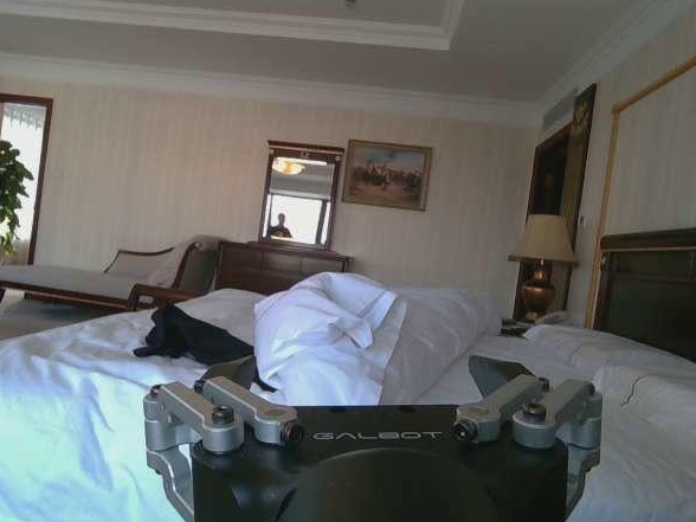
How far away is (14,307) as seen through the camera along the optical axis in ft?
13.356

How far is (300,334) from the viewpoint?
896 mm

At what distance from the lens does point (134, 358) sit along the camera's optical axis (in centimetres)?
99.3

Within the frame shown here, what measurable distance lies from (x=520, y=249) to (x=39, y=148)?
4.675 m

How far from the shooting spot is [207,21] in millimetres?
3405

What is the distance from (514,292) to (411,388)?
344.2 cm

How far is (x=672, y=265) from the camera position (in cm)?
196.6

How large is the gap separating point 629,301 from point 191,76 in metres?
4.072

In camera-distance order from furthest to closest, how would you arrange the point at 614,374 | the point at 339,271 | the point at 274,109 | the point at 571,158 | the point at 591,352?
the point at 274,109 → the point at 339,271 → the point at 571,158 → the point at 591,352 → the point at 614,374

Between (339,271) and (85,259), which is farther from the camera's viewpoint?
(85,259)

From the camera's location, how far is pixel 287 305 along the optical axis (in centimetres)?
98.2

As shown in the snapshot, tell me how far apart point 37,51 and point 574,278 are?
5033 mm

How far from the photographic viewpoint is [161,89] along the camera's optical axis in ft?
14.517

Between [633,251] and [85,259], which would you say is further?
[85,259]

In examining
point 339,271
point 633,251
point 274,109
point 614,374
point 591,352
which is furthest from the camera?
point 274,109

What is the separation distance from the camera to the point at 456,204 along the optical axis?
4.263m

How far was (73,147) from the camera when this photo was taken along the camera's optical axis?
4.486 m

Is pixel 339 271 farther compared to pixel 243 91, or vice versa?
pixel 243 91

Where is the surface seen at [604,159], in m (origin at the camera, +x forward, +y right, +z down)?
(2.809, 1.538, -0.612)

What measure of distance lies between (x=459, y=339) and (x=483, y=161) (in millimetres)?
3041

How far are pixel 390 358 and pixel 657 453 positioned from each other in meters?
0.586

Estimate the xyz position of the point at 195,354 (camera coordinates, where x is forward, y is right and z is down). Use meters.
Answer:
(1.085, -0.356, 0.219)

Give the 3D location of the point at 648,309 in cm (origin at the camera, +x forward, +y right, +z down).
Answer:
(211.5, 135.2, 21.9)
